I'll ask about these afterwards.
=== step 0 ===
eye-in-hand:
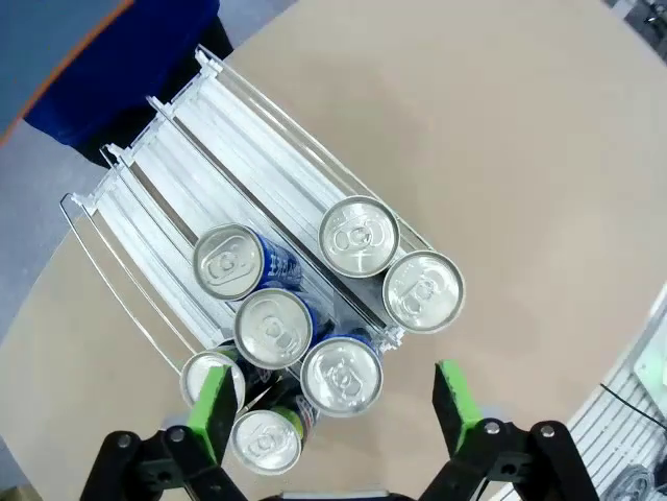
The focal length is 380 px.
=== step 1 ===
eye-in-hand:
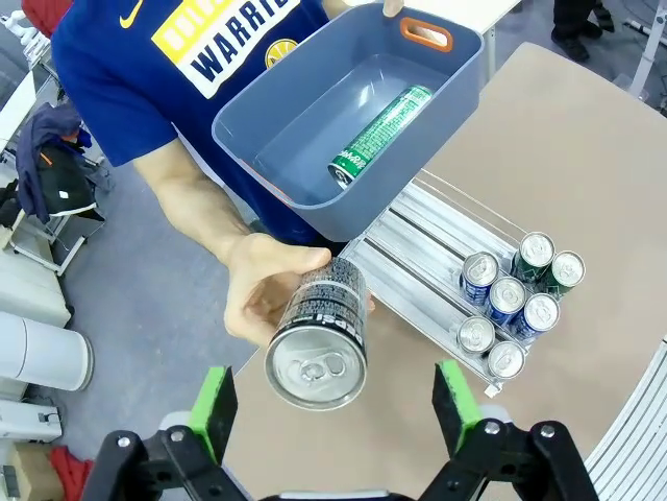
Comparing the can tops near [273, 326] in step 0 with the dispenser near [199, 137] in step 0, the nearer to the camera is the can tops.
